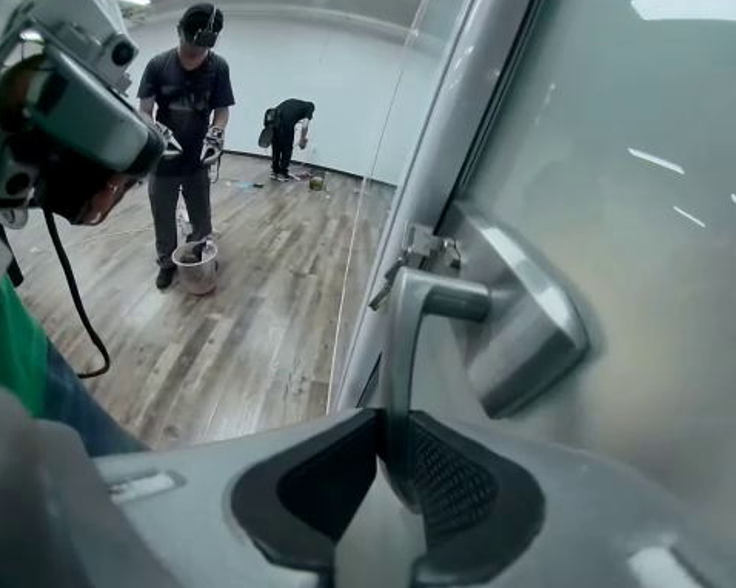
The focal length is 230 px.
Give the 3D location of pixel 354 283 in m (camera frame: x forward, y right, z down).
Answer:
(1.802, -0.102, -0.077)

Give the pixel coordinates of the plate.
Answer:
[527,319]

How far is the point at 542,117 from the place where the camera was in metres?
0.09

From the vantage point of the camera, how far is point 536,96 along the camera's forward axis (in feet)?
0.32

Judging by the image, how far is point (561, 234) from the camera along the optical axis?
83mm

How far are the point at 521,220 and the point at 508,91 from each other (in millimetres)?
118

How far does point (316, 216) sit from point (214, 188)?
4.771 feet

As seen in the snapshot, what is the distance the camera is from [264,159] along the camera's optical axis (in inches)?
161.20

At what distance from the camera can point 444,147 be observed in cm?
17.1

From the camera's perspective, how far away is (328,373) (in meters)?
1.18

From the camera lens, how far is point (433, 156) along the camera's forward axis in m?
0.18

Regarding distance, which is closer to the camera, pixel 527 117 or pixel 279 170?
pixel 527 117

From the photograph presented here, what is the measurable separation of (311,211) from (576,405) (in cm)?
288.6

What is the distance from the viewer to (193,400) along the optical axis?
899mm

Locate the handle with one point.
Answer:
(411, 331)

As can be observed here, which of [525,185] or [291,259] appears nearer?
[525,185]

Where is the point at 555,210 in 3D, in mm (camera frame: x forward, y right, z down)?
(88, 88, -41)

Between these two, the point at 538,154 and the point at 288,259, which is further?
the point at 288,259

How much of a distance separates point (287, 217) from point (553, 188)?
8.585ft
